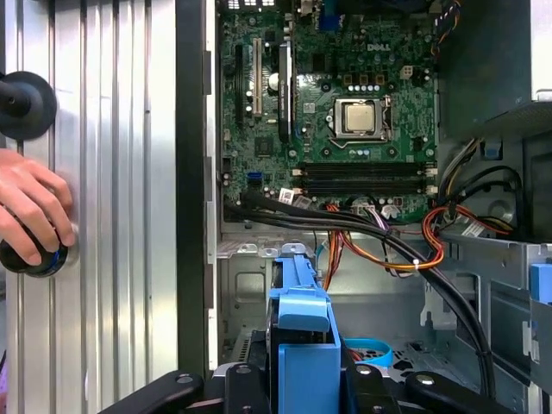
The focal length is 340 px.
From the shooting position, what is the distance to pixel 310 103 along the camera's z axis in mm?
390

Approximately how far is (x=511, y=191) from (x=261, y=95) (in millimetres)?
310

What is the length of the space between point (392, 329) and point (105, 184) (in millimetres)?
387

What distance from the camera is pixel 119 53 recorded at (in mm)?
414

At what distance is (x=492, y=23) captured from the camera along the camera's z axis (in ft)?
0.963

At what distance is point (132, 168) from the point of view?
0.413 m

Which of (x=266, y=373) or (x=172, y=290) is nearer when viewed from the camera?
(x=266, y=373)

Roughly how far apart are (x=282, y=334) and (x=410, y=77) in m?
0.367

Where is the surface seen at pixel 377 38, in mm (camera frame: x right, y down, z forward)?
(116, -198, 388)

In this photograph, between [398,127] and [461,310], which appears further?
[398,127]

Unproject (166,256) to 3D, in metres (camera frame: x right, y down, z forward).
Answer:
(-0.133, 0.055, 0.411)

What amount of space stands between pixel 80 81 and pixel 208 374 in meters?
0.379

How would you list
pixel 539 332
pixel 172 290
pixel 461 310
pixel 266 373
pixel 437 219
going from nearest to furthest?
pixel 266 373, pixel 539 332, pixel 461 310, pixel 437 219, pixel 172 290

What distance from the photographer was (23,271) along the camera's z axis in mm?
365

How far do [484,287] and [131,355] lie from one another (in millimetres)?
392

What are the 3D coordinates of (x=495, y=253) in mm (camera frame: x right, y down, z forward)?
(182, 35, 280)

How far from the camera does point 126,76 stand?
0.414m

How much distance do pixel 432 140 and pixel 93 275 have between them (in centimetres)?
43.2

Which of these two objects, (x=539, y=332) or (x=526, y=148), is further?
(x=526, y=148)

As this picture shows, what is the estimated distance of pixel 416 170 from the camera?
38.3 cm

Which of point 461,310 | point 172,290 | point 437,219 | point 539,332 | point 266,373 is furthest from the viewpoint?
point 172,290

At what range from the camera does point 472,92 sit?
1.071ft

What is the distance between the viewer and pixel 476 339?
27.4 centimetres
